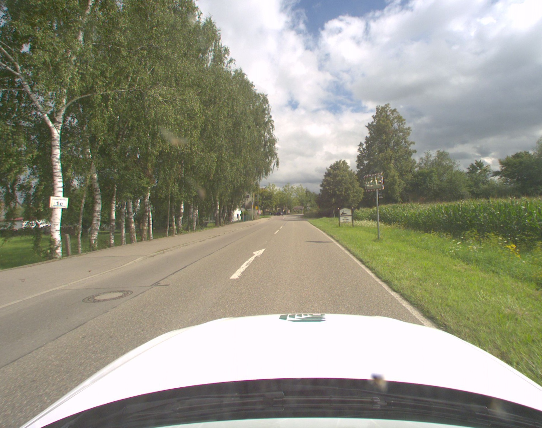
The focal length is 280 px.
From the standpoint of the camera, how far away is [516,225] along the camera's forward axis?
10.1m

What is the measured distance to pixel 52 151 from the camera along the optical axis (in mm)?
10909

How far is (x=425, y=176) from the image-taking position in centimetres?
5412

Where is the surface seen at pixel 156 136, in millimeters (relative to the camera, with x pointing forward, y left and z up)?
(10412, 4014, 2750)

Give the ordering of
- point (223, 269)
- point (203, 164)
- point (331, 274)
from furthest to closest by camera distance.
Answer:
point (203, 164) → point (223, 269) → point (331, 274)

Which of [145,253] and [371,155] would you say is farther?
[371,155]

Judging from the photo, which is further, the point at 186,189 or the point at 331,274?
the point at 186,189

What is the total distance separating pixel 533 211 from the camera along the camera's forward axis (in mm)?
9297

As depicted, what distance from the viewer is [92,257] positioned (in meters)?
10.3

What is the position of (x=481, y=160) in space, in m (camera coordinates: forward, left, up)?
(57.26, -46.48, 11.52)

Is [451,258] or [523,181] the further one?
[523,181]

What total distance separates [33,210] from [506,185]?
62.7 meters

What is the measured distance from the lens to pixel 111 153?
1258cm

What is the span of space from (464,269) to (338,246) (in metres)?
5.09

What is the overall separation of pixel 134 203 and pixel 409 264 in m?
13.6

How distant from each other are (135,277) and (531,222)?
12.8 m

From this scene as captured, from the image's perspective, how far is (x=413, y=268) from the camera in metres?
6.20

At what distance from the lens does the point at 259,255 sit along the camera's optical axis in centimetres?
958

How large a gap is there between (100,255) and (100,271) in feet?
10.9

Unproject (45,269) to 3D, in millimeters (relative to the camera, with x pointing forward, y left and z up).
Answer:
(8331, 6038, -1474)

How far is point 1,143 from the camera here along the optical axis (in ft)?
33.5

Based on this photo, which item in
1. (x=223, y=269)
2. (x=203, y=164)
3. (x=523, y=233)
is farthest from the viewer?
(x=203, y=164)

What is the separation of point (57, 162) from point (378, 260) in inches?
431
